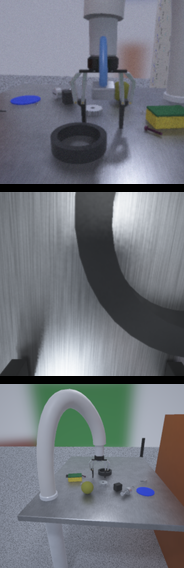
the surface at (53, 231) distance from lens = 0.089m
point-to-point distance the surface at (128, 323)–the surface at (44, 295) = 0.044m
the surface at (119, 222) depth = 0.087m
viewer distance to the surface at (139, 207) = 0.085m
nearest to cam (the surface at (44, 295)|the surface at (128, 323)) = The surface at (128, 323)
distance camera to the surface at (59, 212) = 0.087m
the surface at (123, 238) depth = 0.088m
